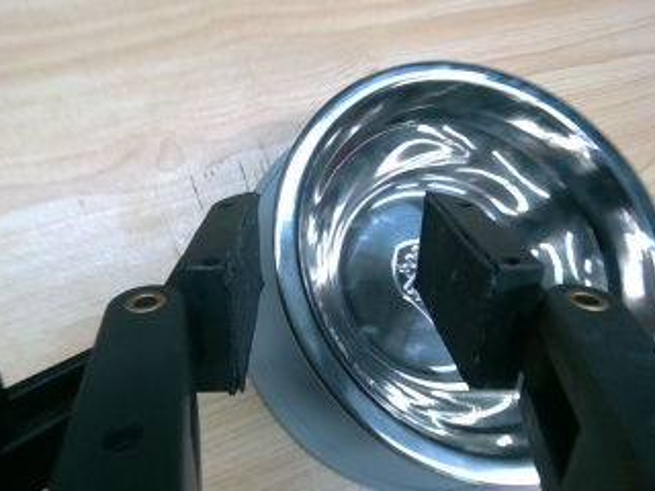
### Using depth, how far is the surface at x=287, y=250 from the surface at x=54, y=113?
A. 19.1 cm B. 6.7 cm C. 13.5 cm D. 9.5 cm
C

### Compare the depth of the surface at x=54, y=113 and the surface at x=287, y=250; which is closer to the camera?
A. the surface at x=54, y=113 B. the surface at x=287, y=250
B

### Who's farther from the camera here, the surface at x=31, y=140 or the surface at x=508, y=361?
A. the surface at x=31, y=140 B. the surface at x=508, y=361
A

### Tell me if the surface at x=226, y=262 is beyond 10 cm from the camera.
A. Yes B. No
B

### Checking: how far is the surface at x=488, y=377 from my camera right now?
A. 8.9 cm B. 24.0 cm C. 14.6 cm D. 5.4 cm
A

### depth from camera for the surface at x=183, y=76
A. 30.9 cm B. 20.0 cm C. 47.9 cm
B

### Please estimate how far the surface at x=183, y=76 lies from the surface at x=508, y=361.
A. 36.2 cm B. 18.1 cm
B

